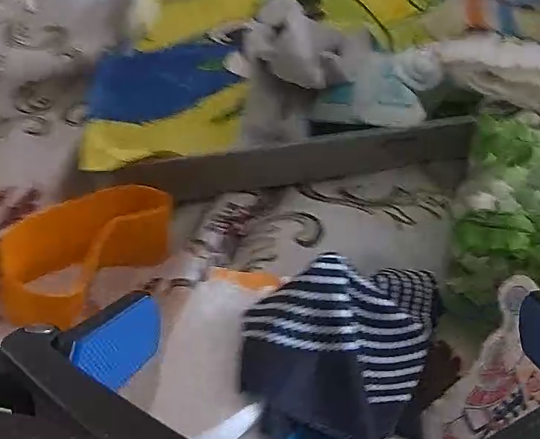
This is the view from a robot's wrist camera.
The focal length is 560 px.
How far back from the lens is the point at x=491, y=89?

Roughly 293 mm

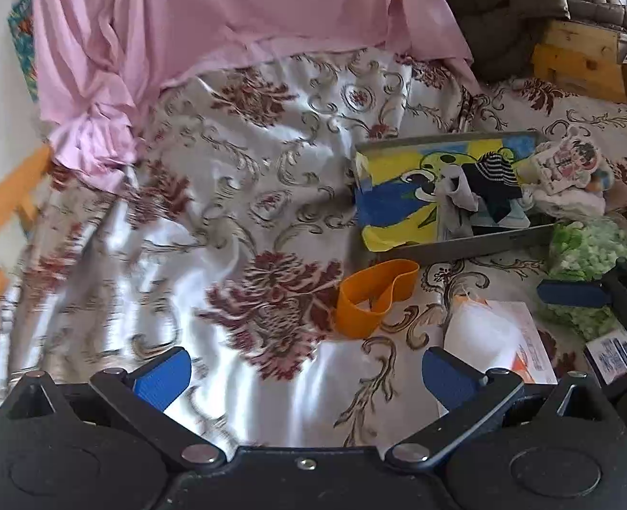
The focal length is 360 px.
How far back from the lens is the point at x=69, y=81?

Roughly 738 mm

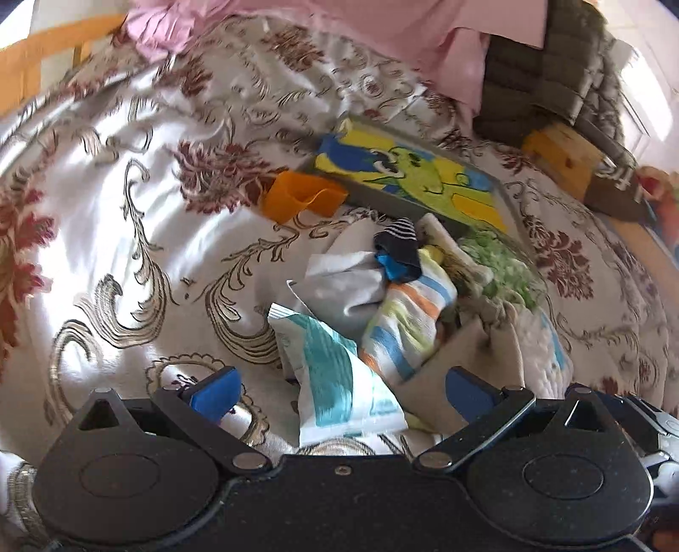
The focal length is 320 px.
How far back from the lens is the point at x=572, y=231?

Roughly 492 mm

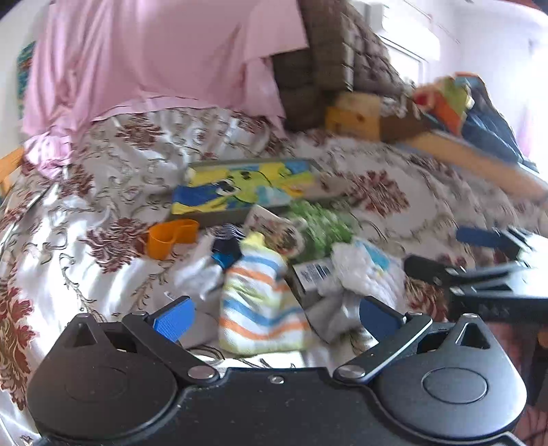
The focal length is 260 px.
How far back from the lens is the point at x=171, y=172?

Roughly 615 mm

